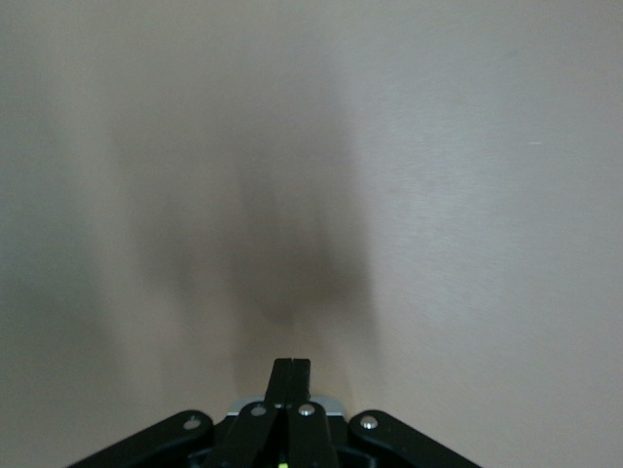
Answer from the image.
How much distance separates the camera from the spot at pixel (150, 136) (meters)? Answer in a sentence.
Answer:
The camera is separated from the spot at pixel (150, 136) by 0.208 m.
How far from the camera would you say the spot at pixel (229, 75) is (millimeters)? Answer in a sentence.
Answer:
The spot at pixel (229, 75) sits 200 mm from the camera.
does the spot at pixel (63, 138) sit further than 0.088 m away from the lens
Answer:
Yes
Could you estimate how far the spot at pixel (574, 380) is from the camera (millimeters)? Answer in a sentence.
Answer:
The spot at pixel (574, 380) is at a depth of 201 mm.
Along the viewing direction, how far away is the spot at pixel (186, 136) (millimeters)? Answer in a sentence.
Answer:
The camera is separated from the spot at pixel (186, 136) by 206 mm.
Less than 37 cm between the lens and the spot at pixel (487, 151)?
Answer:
Yes
